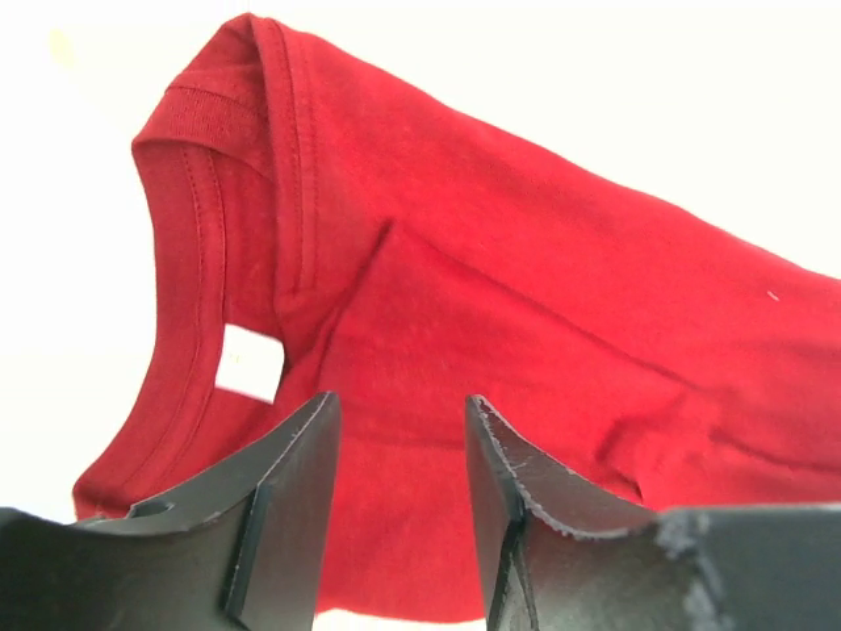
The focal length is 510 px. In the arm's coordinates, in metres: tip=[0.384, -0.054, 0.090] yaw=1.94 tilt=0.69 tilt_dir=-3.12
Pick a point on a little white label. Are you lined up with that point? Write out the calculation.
Little white label: pixel (250, 371)
Going straight down, the gripper lands at: (358, 342)
Offset right in the image ≈ -0.045 m
Offset up in the image ≈ -0.011 m
Image right, in the arm's axes = (cos(yaw), sin(yaw)) = (cos(1.94), sin(1.94)) = (-0.361, 0.933)
Image up, in the arm's axes = (-sin(yaw), cos(yaw)) = (-0.933, -0.361)
Move = offset right × image right + offset up × image up = -0.045 × (-0.361, 0.933) + (-0.011) × (-0.933, -0.361) = (0.027, -0.038) m
Target = tip + move = (0.384, -0.054) + (0.027, -0.038) = (0.411, -0.092) m
Distance to move = √(0.027² + (-0.038)²) = 0.047 m
Lined up (within 0.02 m)? 0.047 ≥ 0.02, so no
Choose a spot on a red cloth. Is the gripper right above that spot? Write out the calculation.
Red cloth: pixel (430, 262)
Going straight down, the gripper lands at: (358, 342)
Offset right in the image ≈ 0.032 m
Offset up in the image ≈ 0.034 m
Image right, in the arm's axes = (cos(yaw), sin(yaw)) = (cos(1.94), sin(1.94)) = (-0.361, 0.933)
Image up, in the arm's axes = (-sin(yaw), cos(yaw)) = (-0.933, -0.361)
Move = offset right × image right + offset up × image up = 0.032 × (-0.361, 0.933) + 0.034 × (-0.933, -0.361) = (-0.043, 0.018) m
Target = tip + move = (0.384, -0.054) + (-0.043, 0.018) = (0.341, -0.036) m
Distance to move = √((-0.043)² + 0.018²) = 0.047 m
Lined up (within 0.02 m)? 0.047 ≥ 0.02, so no
